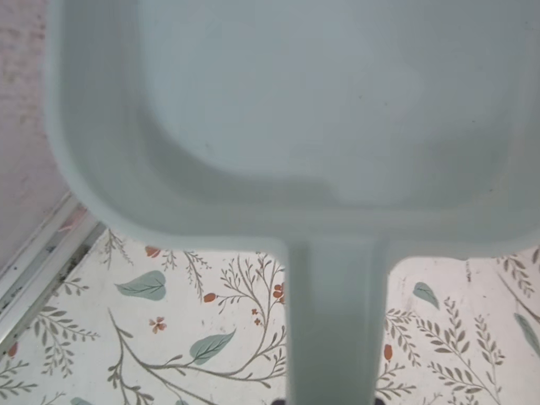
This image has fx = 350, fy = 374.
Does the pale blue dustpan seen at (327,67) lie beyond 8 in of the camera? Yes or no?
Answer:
No.
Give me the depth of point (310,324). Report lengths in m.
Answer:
0.075 m.
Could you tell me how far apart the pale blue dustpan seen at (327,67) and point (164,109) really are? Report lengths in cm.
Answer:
4.7 cm.
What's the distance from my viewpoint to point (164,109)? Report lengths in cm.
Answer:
10.5 cm.
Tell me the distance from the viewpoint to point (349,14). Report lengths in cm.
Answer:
10.3 cm.
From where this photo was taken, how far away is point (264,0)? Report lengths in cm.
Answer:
10.2 cm.
